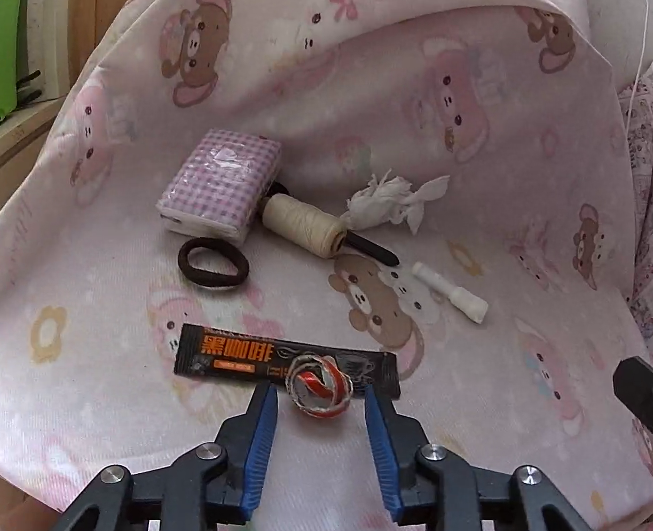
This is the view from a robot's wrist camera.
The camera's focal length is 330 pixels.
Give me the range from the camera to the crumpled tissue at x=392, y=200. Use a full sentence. The crumpled tissue at x=392, y=200 has a depth from the camera of 0.214 m.
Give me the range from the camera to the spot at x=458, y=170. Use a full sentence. The spot at x=458, y=170 has a depth from the camera of 0.213 m.
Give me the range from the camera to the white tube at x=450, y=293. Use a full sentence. The white tube at x=450, y=293 has a depth from the camera of 0.189 m.
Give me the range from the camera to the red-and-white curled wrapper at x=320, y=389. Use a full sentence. The red-and-white curled wrapper at x=320, y=389 has a depth from the camera of 0.121 m.
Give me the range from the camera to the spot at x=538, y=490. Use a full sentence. The spot at x=538, y=490 has a depth from the camera of 0.052 m.
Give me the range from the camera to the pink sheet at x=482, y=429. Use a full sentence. The pink sheet at x=482, y=429 has a depth from the camera of 0.131 m.
